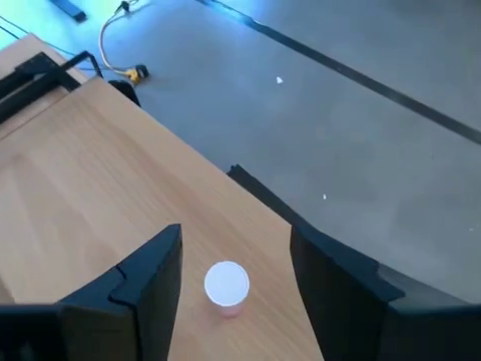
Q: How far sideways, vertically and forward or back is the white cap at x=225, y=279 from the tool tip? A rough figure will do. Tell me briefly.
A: I'd say 0 cm left, 6 cm down and 6 cm forward.
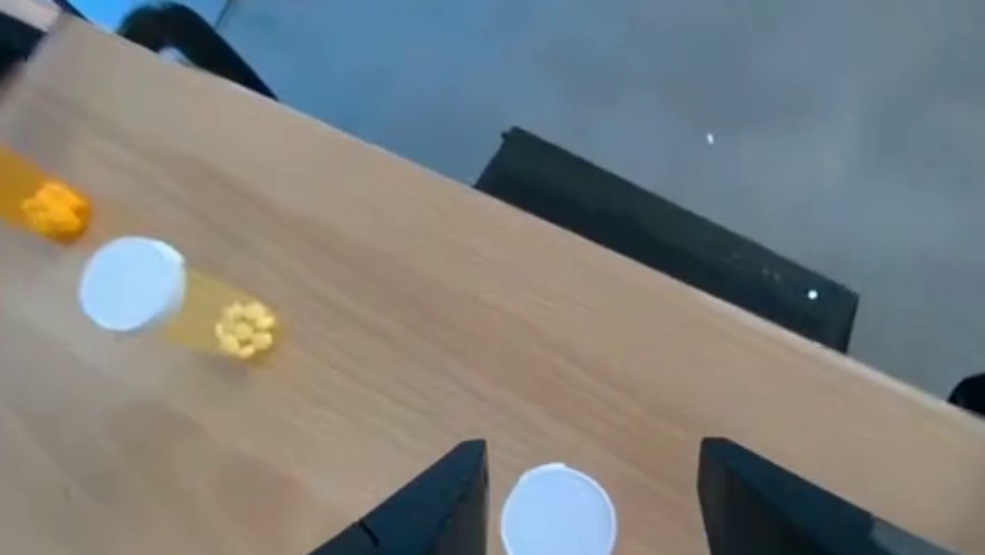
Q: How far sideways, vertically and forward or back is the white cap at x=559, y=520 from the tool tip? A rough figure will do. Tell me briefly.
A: I'd say 1 cm left, 3 cm down and 2 cm forward.
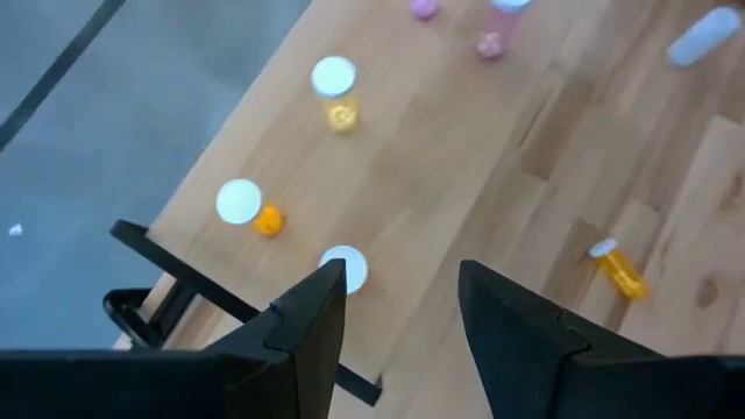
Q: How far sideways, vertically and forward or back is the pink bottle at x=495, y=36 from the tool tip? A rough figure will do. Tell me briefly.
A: I'd say 8 cm right, 9 cm up and 23 cm forward.
